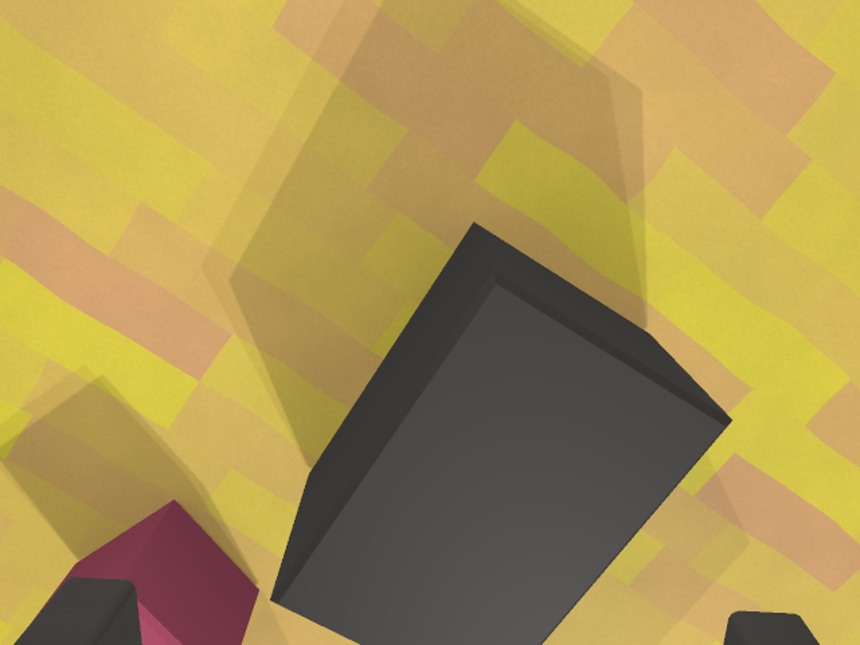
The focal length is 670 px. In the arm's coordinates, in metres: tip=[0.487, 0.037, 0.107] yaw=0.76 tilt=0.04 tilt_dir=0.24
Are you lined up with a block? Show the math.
Block: pixel (492, 462)
Where the gripper would land: (427, 495)
Error right in the picture ~ 0.011 m
Error up in the picture ~ 0.007 m
Picture right, in the arm's axes = (cos(yaw), sin(yaw)) = (cos(0.76), sin(0.76)) = (0.725, 0.689)
Picture up, in the arm's axes = (-sin(yaw), cos(yaw)) = (-0.689, 0.725)
Move = error right * picture right + error up * picture up = 0.011 * (0.725, 0.689) + 0.007 * (-0.689, 0.725) = (0.003, 0.013) m
Target = tip + move = (0.487, 0.037) + (0.003, 0.013) = (0.490, 0.050) m
Length of the move = sqrt(0.003**2 + 0.013**2) = 0.013 m
Lined up (within 0.02 m)? 0.013 < 0.02, so yes
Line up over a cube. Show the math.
Cube: pixel (176, 581)
Where the gripper would land: (427, 495)
Error right in the picture ~ -0.057 m
Error up in the picture ~ -0.042 m
Picture right, in the arm's axes = (cos(yaw), sin(yaw)) = (cos(0.76), sin(0.76)) = (0.725, 0.689)
Picture up, in the arm's axes = (-sin(yaw), cos(yaw)) = (-0.689, 0.725)
Move = error right * picture right + error up * picture up = -0.057 * (0.725, 0.689) + (-0.042) * (-0.689, 0.725) = (-0.012, -0.070) m
Target = tip + move = (0.487, 0.037) + (-0.012, -0.070) = (0.475, -0.033) m
Length of the move = sqrt((-0.012)**2 + (-0.070)**2) = 0.071 m
Lined up to begin with (within 0.02 m)? 0.071 >= 0.02, so no
